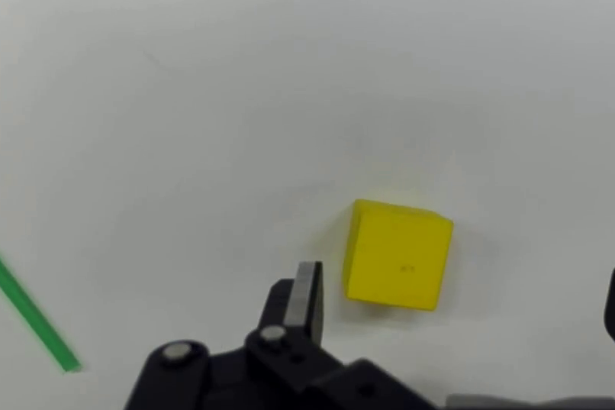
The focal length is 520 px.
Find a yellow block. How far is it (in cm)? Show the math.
Position in the image: (397, 259)
Opposite edges: (387, 306), (405, 206)
Span in pixels = sqrt((405 - 387)**2 + (306 - 206)**2) = 102 px
Real span ~ 5.4 cm
Depth = focal length * real span / span in pixels = 520 * 5.4 / 102 = 27.5 cm
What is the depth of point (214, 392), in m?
0.10
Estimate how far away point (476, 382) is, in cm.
33.6
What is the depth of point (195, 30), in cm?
29.7
